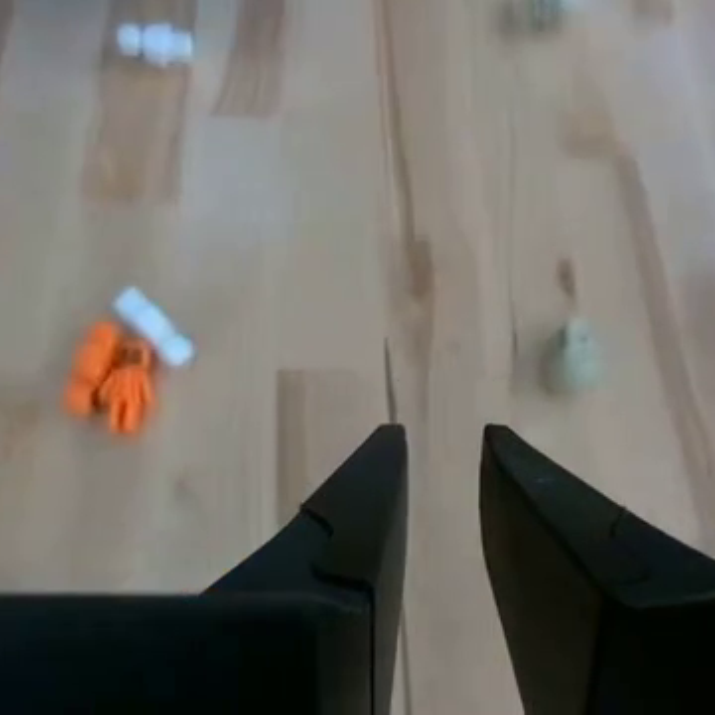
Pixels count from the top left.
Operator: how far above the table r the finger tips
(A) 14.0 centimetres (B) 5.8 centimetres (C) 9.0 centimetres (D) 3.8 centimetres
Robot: A
